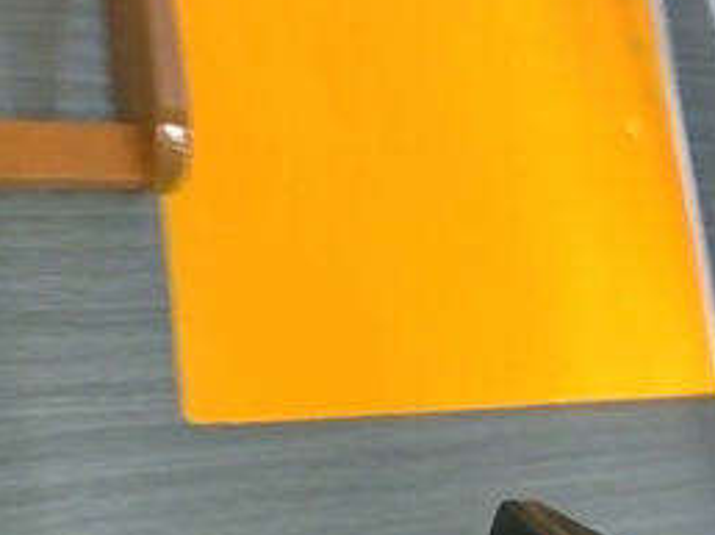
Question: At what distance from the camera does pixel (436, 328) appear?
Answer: 0.42 metres

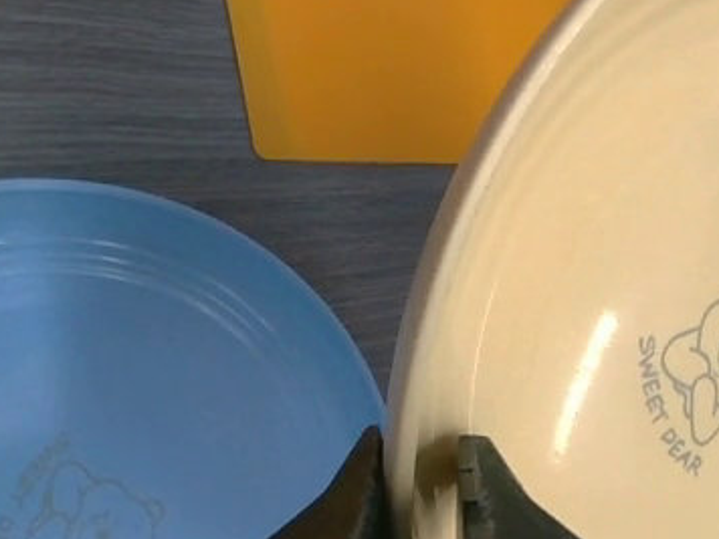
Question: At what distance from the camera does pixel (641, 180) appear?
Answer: 0.16 metres

